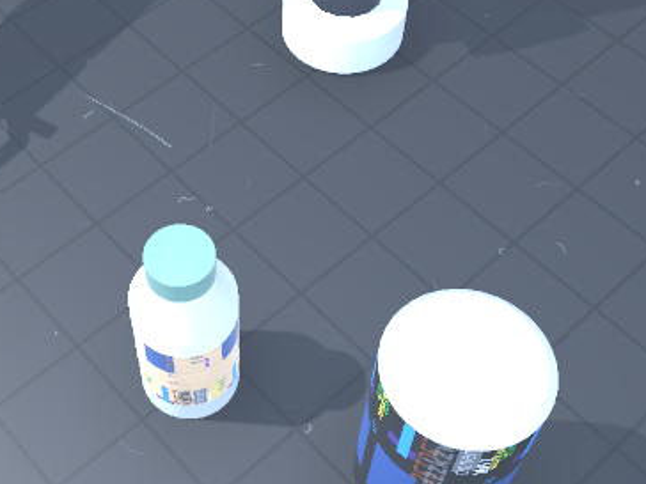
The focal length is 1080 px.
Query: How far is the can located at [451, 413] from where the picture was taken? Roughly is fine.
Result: 16 inches
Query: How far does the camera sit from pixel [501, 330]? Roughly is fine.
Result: 16 inches
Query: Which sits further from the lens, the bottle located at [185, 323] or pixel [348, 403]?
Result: pixel [348, 403]
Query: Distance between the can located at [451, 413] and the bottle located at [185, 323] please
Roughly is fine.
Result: 5 inches
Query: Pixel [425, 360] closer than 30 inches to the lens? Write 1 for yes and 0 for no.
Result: 1
